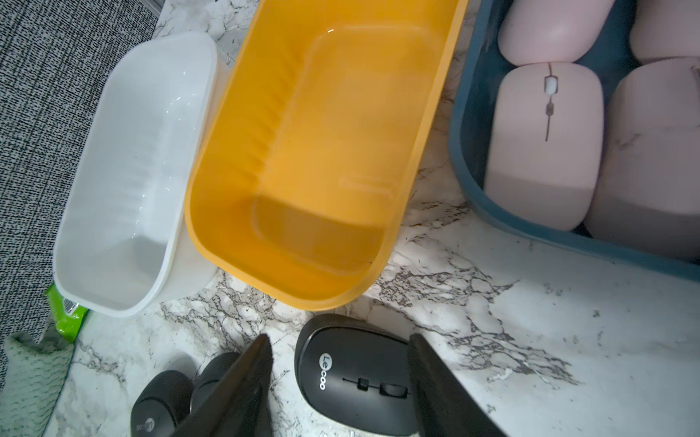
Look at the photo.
If a printer prints this photo starting from its bottom edge, which of the white mouse at pixel (545,146) or the black mouse at pixel (351,358) gets printed first?
1) the white mouse
2) the black mouse
-> 2
Someone who gets it wrong says the white mouse at pixel (545,146) is on which side of the gripper in the camera view, left or right?
1) left
2) right
-> 1
To shift the view from the black mouse at pixel (351,358) toward the white mouse at pixel (545,146), should the camera pan right or left?
1) right
2) left
-> 1
